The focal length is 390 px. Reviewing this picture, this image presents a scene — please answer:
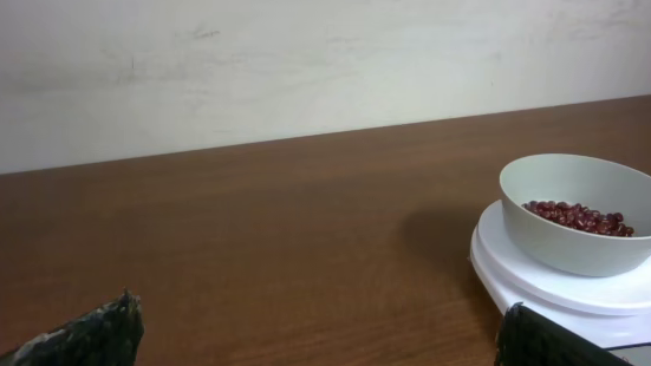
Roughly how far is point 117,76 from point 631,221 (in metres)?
0.624

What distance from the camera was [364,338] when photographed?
28.8cm

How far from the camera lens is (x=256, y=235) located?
0.408m

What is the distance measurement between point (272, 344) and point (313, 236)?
13.2 cm

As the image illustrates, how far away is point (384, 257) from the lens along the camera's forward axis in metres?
0.365

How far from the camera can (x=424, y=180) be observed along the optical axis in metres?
0.487

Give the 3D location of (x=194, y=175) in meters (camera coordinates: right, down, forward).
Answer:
(-0.184, -0.011, 0.538)

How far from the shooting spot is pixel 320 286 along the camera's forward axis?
33.8 cm

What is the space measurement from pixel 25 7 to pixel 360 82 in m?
0.462

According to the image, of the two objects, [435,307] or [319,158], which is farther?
[319,158]

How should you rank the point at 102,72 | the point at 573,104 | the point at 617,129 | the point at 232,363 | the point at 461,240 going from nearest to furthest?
the point at 232,363
the point at 461,240
the point at 102,72
the point at 617,129
the point at 573,104

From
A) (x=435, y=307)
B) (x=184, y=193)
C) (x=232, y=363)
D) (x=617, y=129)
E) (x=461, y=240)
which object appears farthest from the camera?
(x=617, y=129)

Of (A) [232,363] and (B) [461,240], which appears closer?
(A) [232,363]

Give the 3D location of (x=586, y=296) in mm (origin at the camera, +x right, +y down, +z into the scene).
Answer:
(180, 79, 261)

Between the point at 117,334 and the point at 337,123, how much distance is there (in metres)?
0.569

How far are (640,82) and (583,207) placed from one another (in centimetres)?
53.4

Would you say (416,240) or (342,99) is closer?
(416,240)

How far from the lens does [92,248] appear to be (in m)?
0.406

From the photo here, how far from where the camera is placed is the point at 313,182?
499mm

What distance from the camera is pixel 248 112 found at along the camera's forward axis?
1.977ft

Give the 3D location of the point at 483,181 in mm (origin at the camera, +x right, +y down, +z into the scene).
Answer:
(196, -2, 475)

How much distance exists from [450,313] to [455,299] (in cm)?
1.6

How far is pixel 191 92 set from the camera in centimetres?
57.5
